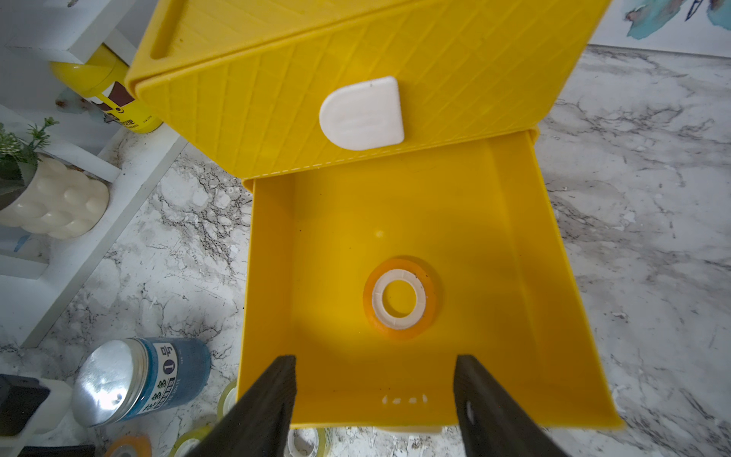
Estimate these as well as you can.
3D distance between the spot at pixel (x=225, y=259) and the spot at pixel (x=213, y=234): 4.4cm
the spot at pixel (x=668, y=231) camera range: 24.0cm
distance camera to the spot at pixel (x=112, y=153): 43.4cm
